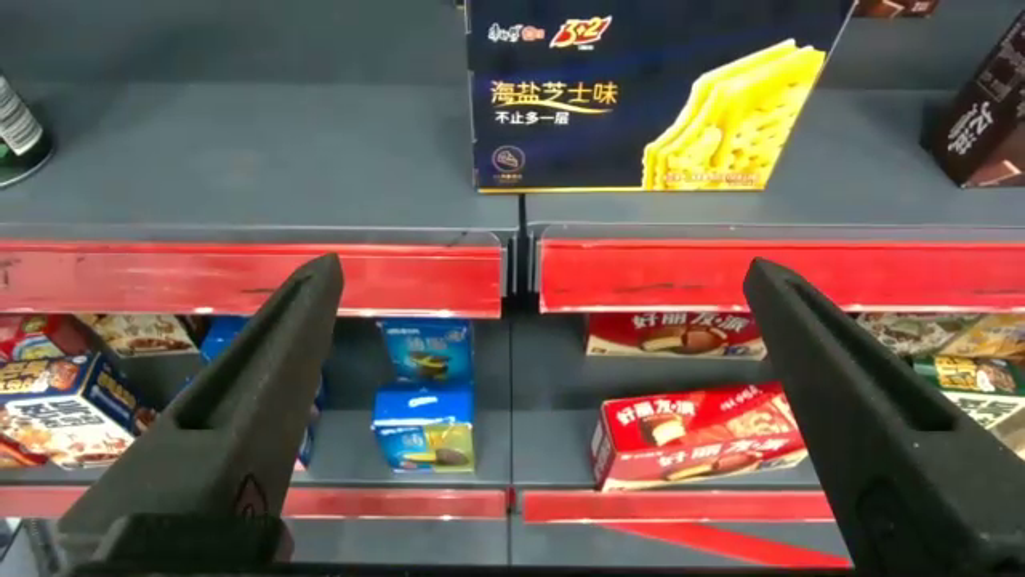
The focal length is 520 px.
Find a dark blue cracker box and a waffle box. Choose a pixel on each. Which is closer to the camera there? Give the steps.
Dark blue cracker box: pixel (422, 425), depth ≈ 50.7 cm
Waffle box: pixel (638, 95), depth ≈ 23.6 cm
Compare the depths: 23.6 < 50.7
Closer: waffle box
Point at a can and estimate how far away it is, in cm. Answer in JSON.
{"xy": [26, 145], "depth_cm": 29.7}
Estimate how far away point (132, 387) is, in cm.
57.4
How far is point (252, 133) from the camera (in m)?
0.322
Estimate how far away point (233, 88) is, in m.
0.353
